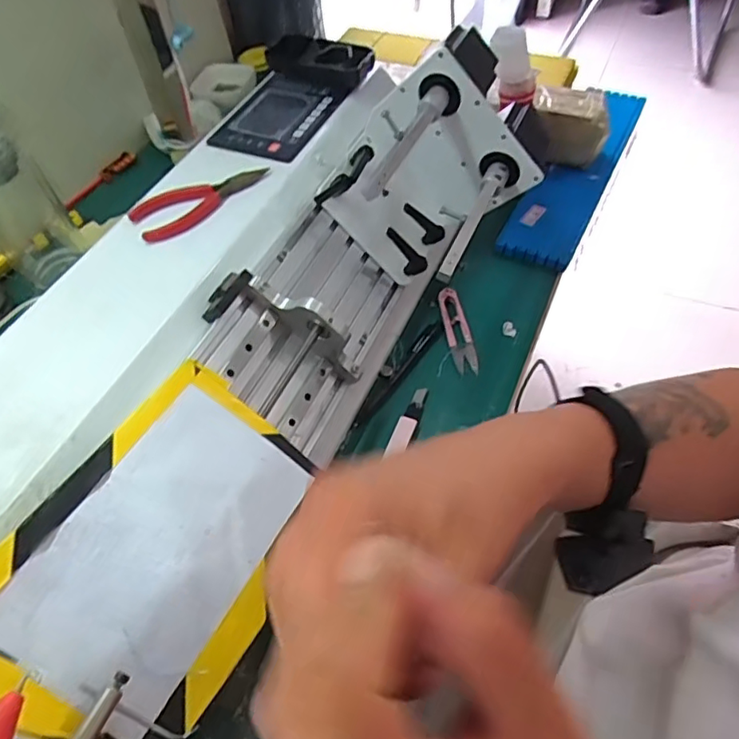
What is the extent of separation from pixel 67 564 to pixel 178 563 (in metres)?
0.059

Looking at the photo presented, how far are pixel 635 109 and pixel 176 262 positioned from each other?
631 mm

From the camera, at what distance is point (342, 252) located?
52.0 cm

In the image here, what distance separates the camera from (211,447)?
0.366m

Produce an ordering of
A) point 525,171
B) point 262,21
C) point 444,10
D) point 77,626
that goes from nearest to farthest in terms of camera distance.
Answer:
1. point 77,626
2. point 525,171
3. point 262,21
4. point 444,10

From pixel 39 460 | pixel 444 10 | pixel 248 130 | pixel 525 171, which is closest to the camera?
pixel 39 460

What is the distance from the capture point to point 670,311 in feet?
5.518

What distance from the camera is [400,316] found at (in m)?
0.570

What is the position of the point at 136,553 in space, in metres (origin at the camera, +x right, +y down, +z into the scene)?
(-0.135, 0.106, 0.332)

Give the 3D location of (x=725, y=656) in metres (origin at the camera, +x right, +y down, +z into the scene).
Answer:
(0.185, 0.149, 0.298)

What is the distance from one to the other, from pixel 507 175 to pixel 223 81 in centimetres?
56.4

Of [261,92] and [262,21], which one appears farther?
[262,21]

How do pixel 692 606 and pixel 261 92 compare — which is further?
pixel 261 92

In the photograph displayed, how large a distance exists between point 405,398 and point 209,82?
2.056ft

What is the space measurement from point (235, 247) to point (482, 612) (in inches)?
14.95

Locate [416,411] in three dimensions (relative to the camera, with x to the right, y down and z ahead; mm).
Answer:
(42, 37, 504)

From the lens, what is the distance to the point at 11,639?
0.970 ft

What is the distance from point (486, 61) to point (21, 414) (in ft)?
1.449

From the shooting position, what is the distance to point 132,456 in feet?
1.143

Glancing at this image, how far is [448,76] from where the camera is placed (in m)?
0.454

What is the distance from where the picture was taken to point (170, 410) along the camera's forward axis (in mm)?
367

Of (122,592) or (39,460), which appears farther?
(39,460)

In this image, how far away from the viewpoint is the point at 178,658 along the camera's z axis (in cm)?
32.5
